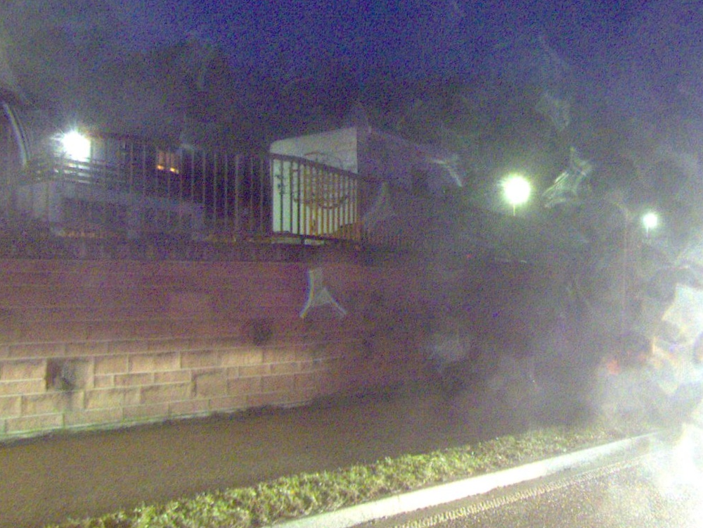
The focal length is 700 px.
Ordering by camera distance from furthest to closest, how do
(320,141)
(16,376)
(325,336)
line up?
(320,141), (325,336), (16,376)

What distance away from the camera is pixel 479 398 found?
8492 millimetres

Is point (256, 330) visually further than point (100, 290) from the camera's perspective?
Yes

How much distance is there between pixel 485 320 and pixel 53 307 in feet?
27.3

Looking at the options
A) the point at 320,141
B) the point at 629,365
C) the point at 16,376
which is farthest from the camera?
the point at 320,141

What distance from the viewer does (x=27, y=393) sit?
6.18m

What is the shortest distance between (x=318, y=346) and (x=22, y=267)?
3.30 meters

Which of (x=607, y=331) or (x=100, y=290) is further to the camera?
(x=607, y=331)

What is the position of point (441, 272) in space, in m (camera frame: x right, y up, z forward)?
(1.47, -0.13, 11.40)

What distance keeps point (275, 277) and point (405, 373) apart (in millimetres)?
3040

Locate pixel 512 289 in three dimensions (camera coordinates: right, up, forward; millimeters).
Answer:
(3278, -508, 14129)

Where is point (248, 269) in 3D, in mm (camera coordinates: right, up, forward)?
(-1114, -63, 7599)

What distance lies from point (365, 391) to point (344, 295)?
1.24m

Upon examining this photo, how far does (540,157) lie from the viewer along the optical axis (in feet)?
222

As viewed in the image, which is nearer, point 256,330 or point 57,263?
point 57,263

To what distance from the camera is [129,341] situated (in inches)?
265

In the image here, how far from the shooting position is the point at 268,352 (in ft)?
25.2

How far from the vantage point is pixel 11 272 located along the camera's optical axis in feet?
20.2

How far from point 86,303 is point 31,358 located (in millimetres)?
670

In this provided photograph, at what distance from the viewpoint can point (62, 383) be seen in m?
6.33

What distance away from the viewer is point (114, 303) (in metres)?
6.69

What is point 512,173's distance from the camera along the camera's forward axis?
6572 cm

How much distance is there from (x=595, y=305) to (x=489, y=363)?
841 cm
